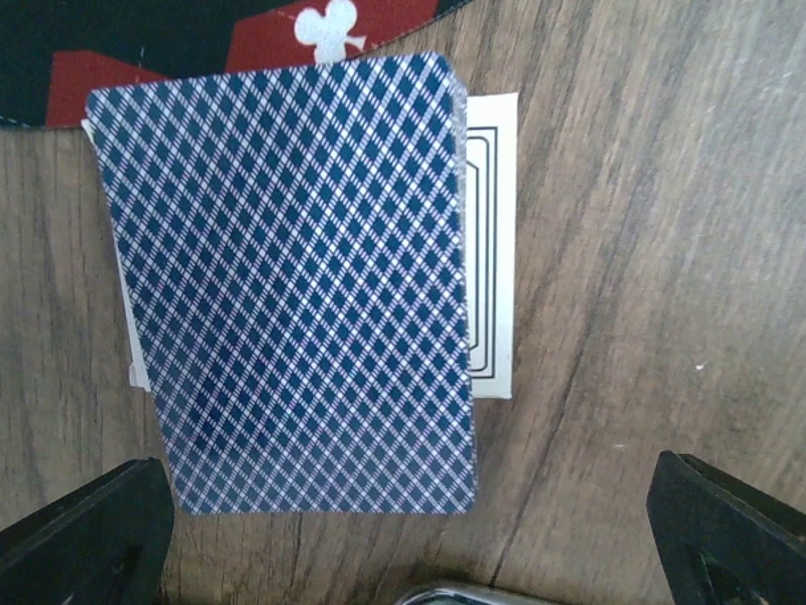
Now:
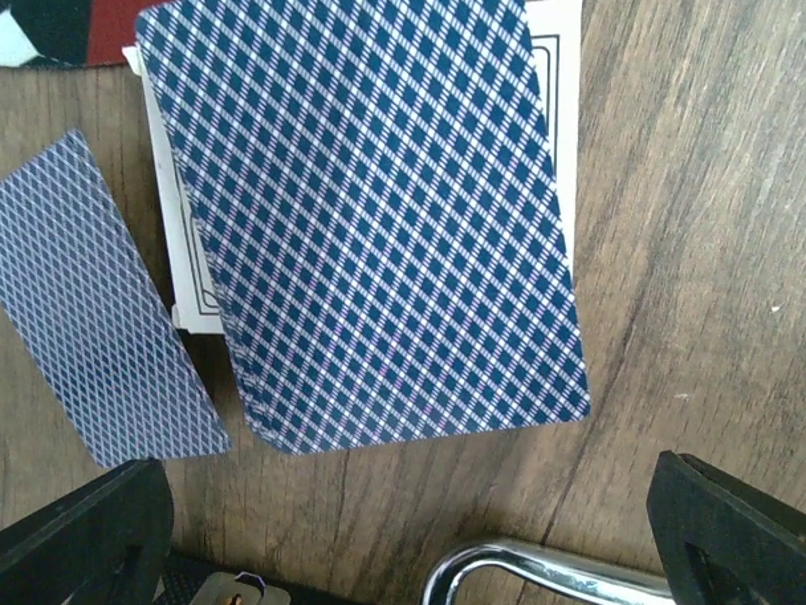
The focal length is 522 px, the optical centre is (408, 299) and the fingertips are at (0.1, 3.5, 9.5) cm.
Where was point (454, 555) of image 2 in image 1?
[406, 599]
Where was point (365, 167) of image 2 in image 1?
[300, 248]
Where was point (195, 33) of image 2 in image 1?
[143, 118]
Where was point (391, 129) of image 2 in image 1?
[330, 217]
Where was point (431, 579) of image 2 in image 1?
out of view
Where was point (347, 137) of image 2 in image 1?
[287, 218]
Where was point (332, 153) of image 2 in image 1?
[270, 230]
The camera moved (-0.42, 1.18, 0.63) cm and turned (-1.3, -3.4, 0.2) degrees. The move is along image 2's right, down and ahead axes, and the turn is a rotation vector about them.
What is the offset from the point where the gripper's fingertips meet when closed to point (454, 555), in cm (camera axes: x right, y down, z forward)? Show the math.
Match in image 1: (406, 599)
Lens distortion: small
Without the rotation = (406, 599) rotated by (1.3, 3.4, -0.2) degrees = (438, 584)
Disparity in y = 584 − 555 = 29 px
Pixels from centre = 584 − 299 = 285 px
Depth = (focal length × move down − pixels from centre × move ahead) ÷ disparity = (522 × 1.18 − 285 × 0.63) ÷ 29 = (615.96 − 179.55) ÷ 29 = 436.41 ÷ 29 = 15.0 cm
Right of the camera = (x − centre x) × depth ÷ focal length = (454 − 408) × 15.0 ÷ 522 = 1.3 cm
Down from the camera = (y − centre y) × depth ÷ focal length = (555 − 299) × 15.0 ÷ 522 = 7.4 cm
From the fingertips = (right, down, depth) − fingertips = (1.3, 7.4, 15.0) − (0.1, 3.5, 9.5) = (1.2, 3.9, 5.5) cm
Between the fingers? no
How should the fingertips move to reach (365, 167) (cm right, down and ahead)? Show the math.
Match in image 1: (300, 248)
Lens distortion: small
Without the rotation = (300, 248) rotated by (1.3, 3.4, -0.2) degrees = (332, 237)
Disparity in y = 237 − 167 = 70 px
Pixels from centre = 237 − 299 = -62 px
Depth = (focal length × move down − pixels from centre × move ahead) ÷ disparity = (522 × 1.18 − (-62) × 0.63) ÷ 70 = (615.96 − (-39.06)) ÷ 70 = 655.02 ÷ 70 = 9.4 cm
Right of the camera = (x − centre x) × depth ÷ focal length = (365 − 408) × 9.4 ÷ 522 = -0.8 cm
Down from the camera = (y − centre y) × depth ÷ focal length = (167 − 299) × 9.4 ÷ 522 = -2.4 cm
From the fingertips = (right, down, depth) − fingertips = (-0.8, -2.4, 9.4) − (0.1, 3.5, 9.5) = (-0.9, -5.9, -0.1) cm
Between the fingers? no
